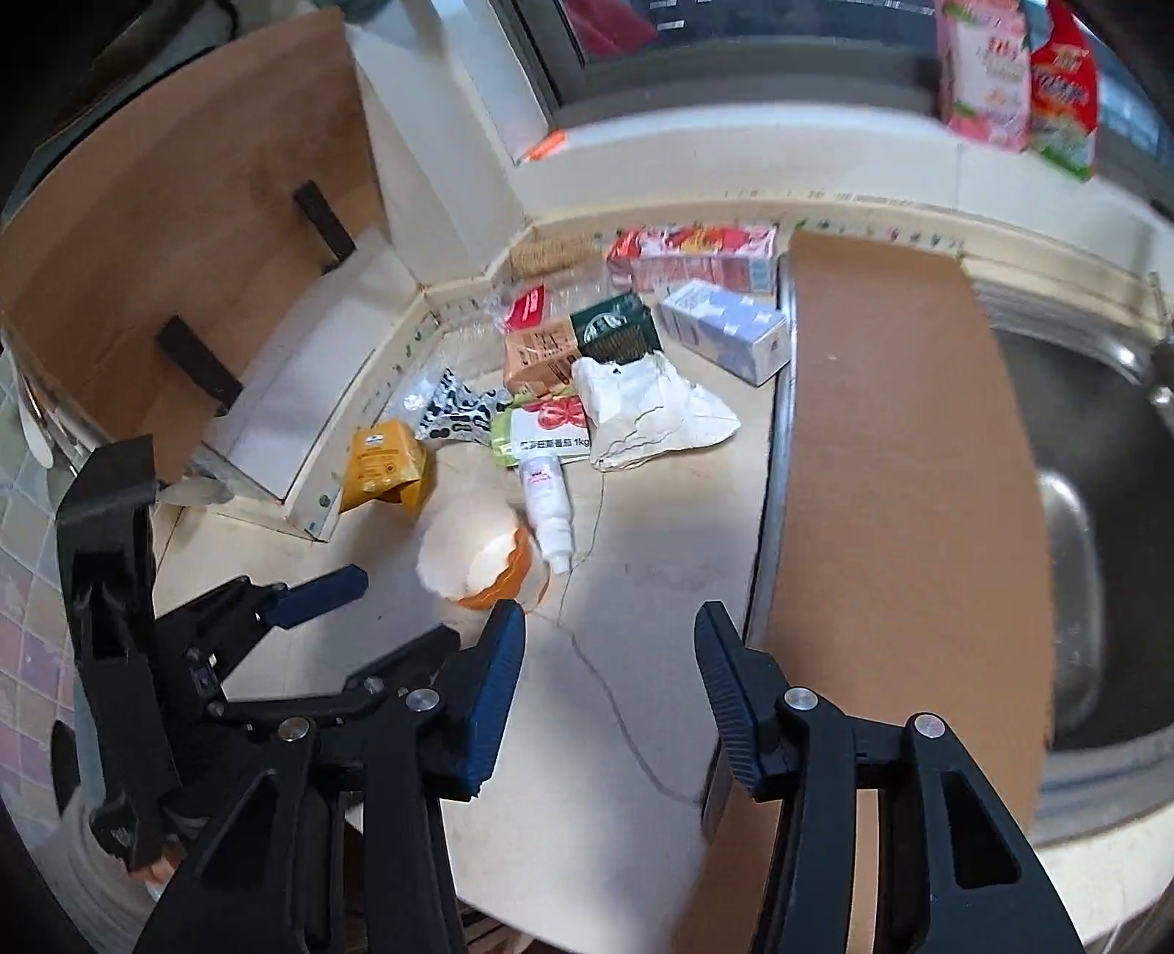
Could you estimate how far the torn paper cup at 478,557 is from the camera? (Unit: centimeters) About 24.5 cm
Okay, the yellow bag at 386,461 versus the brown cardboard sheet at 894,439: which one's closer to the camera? The brown cardboard sheet
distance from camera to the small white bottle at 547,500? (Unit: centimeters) About 24.8 cm
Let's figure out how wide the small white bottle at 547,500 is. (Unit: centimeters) About 2.5 cm
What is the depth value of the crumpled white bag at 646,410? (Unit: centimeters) About 23.7 cm
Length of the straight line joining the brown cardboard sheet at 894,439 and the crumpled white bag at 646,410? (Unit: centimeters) About 14.5 cm
